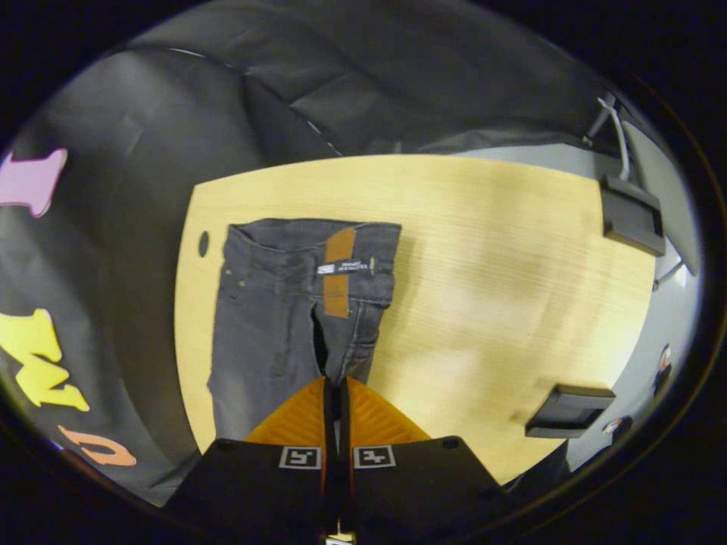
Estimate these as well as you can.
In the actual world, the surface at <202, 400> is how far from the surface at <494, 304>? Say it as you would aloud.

Sixty-seven centimetres

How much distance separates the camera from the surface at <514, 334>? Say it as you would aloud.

Seventeen centimetres

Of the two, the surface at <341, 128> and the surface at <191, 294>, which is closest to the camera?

The surface at <191, 294>

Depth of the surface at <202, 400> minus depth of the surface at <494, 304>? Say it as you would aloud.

Twenty-six centimetres

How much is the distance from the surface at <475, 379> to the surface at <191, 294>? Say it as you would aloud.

Fifty-four centimetres

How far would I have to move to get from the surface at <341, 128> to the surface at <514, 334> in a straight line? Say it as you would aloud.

Eighty-three centimetres

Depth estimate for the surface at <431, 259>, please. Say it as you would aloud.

Twenty centimetres

